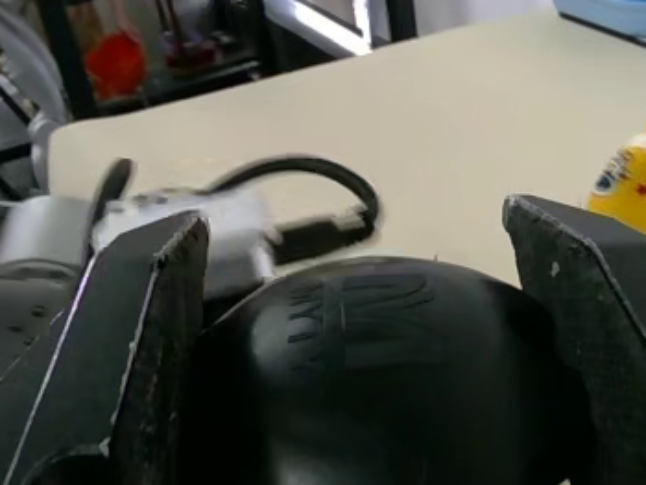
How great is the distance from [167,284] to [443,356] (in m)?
0.030

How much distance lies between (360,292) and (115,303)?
1.12 inches

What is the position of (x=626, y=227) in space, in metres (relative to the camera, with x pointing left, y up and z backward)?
(-0.033, 0.002, -0.081)

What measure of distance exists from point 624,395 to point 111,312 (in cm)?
4.9

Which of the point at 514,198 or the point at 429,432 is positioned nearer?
the point at 429,432

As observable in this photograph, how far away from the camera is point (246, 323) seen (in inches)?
3.39

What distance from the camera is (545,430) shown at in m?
0.075

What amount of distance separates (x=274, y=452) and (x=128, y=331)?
19 mm

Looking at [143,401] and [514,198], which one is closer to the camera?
[143,401]

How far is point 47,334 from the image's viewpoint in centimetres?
6.8

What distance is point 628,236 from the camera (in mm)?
78

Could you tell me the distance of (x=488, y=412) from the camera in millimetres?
73

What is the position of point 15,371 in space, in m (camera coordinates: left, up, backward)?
(0.028, -0.012, -0.065)

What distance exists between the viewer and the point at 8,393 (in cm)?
6.3

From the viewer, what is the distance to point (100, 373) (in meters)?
0.063

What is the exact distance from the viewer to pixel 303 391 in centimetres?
7.5

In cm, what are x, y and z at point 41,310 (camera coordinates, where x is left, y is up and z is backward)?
(11.0, -2.7, -28.1)

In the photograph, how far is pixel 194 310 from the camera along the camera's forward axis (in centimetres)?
9.0

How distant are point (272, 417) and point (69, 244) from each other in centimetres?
22.9

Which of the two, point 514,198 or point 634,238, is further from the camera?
point 514,198
